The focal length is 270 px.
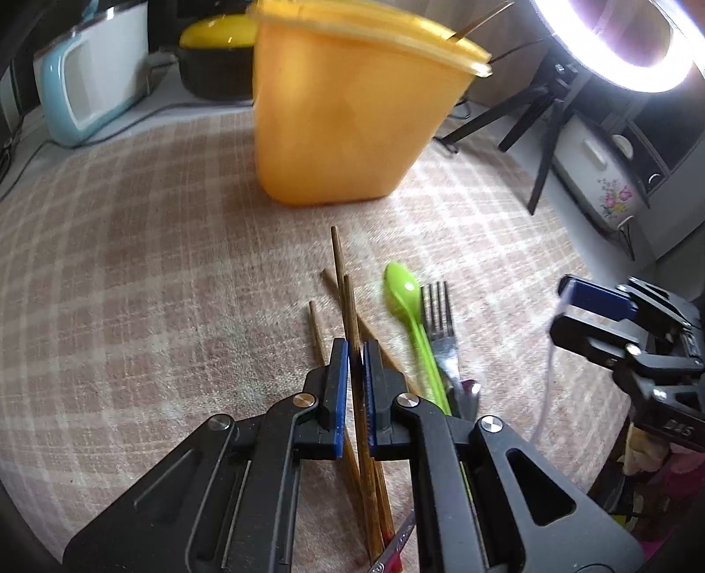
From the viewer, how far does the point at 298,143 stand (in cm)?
13.7

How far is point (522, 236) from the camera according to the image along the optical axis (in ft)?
0.862

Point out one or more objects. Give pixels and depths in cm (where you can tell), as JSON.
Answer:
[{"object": "yellow-lidded pot", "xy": [216, 57]}, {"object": "ring light", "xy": [617, 44]}, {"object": "green spoon", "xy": [403, 291], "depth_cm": 17.8}, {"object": "metal fork", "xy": [436, 309], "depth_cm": 18.5}, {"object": "yellow bin", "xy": [353, 124], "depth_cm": 13.2}, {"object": "blue-and-white appliance", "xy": [88, 88]}]

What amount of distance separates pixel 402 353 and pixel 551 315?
18.3cm

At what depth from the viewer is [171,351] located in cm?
12.5

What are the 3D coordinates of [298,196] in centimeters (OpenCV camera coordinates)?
(-3.9, -5.8, 18.3)

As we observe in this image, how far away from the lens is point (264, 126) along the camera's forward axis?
0.134m

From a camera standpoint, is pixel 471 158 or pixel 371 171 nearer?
pixel 371 171

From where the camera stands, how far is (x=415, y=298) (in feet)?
0.588

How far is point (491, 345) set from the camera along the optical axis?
0.610 feet

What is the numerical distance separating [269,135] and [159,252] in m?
0.104

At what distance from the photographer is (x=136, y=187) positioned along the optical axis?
0.160 meters

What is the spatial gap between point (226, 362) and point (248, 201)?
0.375 feet

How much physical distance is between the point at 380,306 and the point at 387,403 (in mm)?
101

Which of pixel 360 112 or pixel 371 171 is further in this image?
pixel 371 171

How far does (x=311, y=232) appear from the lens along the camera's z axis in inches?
7.33

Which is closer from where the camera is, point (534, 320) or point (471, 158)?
point (534, 320)

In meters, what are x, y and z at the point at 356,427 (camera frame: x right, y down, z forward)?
(0.001, 0.069, 0.113)
